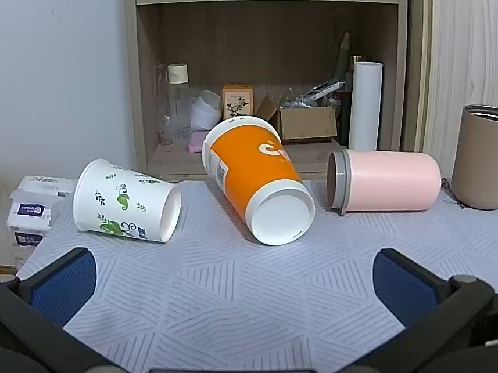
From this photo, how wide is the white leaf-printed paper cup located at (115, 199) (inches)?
2.3

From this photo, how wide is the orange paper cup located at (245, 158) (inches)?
2.6

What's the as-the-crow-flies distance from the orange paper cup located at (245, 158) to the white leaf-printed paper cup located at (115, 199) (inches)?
4.9

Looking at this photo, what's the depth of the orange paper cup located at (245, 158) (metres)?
0.406

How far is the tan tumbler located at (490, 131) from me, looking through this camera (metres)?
0.393

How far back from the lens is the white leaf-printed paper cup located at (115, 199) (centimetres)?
36.2

